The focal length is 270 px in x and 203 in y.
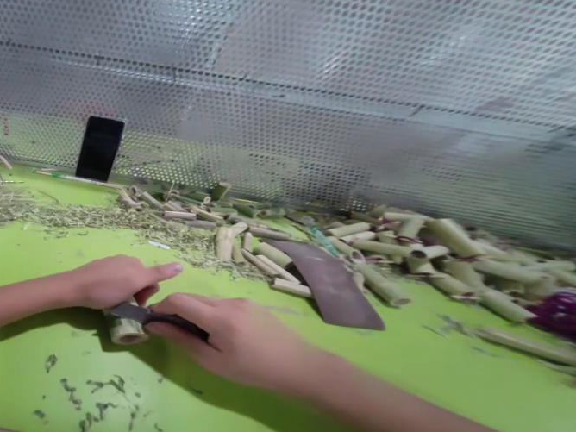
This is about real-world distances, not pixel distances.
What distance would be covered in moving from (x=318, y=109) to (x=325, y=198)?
0.263m

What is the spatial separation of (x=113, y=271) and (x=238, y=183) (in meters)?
0.488

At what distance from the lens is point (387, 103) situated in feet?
2.127

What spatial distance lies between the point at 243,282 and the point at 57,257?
0.261 meters

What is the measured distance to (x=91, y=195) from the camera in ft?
1.501

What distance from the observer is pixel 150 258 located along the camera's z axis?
37.6cm

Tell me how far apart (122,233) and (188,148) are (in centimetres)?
29.8

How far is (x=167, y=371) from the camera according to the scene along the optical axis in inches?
8.99

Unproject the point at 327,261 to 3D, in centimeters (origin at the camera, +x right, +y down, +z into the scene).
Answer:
(5.5, 8.9, 52.9)

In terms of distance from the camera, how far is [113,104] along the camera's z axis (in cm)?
46.7

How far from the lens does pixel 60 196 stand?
0.408 meters

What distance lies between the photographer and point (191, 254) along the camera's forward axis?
426 mm

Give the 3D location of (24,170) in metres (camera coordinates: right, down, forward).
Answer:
(-0.478, -0.154, 0.433)

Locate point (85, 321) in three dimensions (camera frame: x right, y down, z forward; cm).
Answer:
(-16.2, 13.6, 21.6)

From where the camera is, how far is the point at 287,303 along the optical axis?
42.7cm

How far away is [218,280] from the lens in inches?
15.98

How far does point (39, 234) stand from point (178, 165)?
0.371 metres
